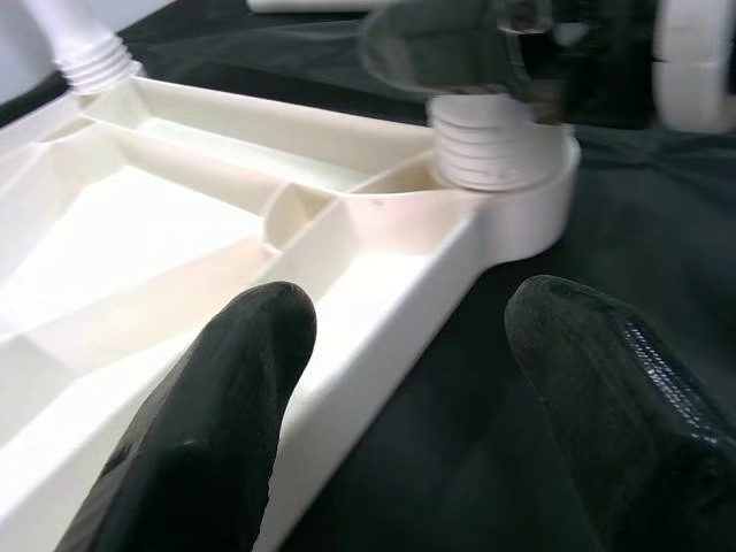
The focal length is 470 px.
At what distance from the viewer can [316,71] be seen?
0.306 m

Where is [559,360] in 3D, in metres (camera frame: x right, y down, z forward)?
(0.032, 0.015, 0.081)

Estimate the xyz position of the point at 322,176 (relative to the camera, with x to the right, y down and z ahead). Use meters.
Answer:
(-0.025, -0.048, 0.228)

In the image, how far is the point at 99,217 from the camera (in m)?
0.235

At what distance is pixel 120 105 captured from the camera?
0.952 ft

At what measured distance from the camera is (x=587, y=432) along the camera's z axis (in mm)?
73

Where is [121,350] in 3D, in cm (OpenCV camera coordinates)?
(-9.0, 2.7, 16.7)

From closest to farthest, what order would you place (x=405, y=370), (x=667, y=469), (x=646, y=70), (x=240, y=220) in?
(x=667, y=469) < (x=646, y=70) < (x=405, y=370) < (x=240, y=220)

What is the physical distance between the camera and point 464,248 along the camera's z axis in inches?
6.16

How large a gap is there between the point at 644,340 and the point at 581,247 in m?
0.113

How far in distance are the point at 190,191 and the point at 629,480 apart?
230mm

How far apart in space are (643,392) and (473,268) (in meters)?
0.107

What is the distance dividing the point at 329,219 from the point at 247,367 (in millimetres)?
107

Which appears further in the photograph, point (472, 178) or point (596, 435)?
point (472, 178)

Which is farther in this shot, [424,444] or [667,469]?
[424,444]

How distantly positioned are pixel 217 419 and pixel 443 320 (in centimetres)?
11.0

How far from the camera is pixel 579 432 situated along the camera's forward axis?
75 mm

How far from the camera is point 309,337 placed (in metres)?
0.100

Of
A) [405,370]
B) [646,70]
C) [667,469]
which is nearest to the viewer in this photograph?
[667,469]

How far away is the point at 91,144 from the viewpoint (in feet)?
0.860

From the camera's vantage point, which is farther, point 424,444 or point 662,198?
point 662,198

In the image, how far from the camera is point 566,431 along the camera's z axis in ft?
0.260

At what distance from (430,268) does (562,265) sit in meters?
0.057
